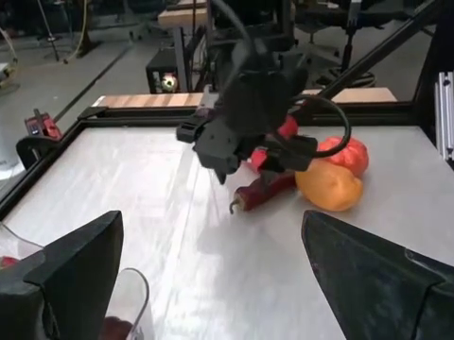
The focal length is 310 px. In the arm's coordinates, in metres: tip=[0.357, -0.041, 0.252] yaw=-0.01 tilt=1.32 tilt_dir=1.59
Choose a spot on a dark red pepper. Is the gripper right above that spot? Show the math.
Dark red pepper: pixel (252, 195)
Where the gripper would land: below the image
Gap right in the image ≈ 0.068 m
Gap up in the image ≈ 0.277 m
Image right, in the arm's axes = (cos(yaw), sin(yaw)) = (cos(-0.01), sin(-0.01)) = (1.000, -0.010)
Image up, in the arm's axes = (-sin(yaw), cos(yaw)) = (0.010, 1.000)
Move = gap right * image right + gap up * image up = 0.068 * (1.000, -0.010) + 0.277 * (0.010, 1.000) = (0.071, 0.276) m
Target = tip + move = (0.357, -0.041) + (0.071, 0.276) = (0.428, 0.235) m
Length of the move = sqrt(0.071^2 + 0.276^2) = 0.285 m
Lined up (within 0.02 m)? 0.285 >= 0.02, so no
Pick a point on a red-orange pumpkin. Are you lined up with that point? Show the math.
Red-orange pumpkin: pixel (350, 159)
Where the gripper would land: below the image
Gap right in the image ≈ 0.223 m
Gap up in the image ≈ 0.315 m
Image right, in the arm's axes = (cos(yaw), sin(yaw)) = (cos(-0.01), sin(-0.01)) = (1.000, -0.010)
Image up, in the arm's axes = (-sin(yaw), cos(yaw)) = (0.010, 1.000)
Move = gap right * image right + gap up * image up = 0.223 * (1.000, -0.010) + 0.315 * (0.010, 1.000) = (0.226, 0.313) m
Target = tip + move = (0.357, -0.041) + (0.226, 0.313) = (0.583, 0.272) m
Length of the move = sqrt(0.226^2 + 0.313^2) = 0.386 m
Lined up (within 0.02 m)? 0.386 >= 0.02, so no
